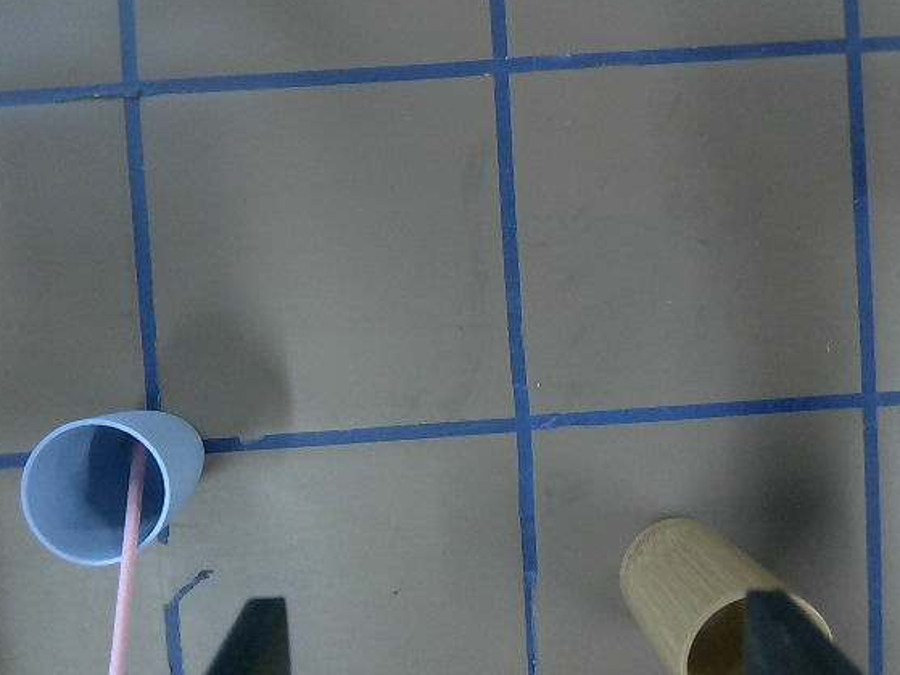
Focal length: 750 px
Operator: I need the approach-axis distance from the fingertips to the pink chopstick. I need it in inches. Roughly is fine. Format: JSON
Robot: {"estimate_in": 10}
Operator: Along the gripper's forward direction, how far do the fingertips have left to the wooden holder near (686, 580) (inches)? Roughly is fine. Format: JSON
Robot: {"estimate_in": 10}
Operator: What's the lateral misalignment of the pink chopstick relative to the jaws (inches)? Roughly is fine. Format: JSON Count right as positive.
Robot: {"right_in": -8}
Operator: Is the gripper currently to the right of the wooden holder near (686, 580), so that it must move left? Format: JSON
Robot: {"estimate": false}
